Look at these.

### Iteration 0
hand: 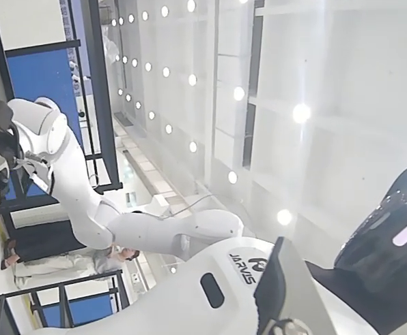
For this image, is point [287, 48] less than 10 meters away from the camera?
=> yes

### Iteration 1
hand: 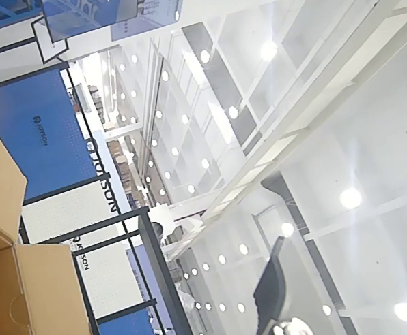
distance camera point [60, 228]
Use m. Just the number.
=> 3.00
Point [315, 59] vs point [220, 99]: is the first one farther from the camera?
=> no

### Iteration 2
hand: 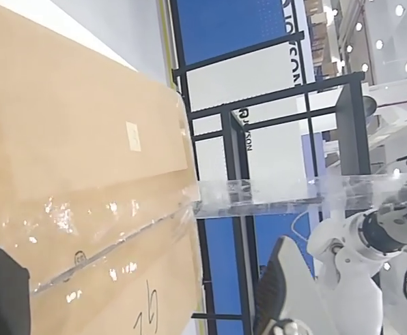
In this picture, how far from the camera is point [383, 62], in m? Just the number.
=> 5.11
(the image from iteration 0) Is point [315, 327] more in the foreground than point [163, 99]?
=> yes
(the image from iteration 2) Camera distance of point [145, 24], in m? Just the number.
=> 2.82
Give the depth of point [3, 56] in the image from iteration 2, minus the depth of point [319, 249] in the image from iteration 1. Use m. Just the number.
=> -5.65
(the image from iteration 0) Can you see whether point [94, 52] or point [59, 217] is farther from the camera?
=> point [59, 217]
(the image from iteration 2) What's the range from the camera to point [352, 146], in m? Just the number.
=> 1.02
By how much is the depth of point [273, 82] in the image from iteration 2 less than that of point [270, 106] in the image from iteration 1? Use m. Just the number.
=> 2.30
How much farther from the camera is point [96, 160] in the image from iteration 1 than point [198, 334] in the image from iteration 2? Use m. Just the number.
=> 0.58
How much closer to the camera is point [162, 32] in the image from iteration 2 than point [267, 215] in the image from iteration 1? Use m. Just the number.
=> 3.43
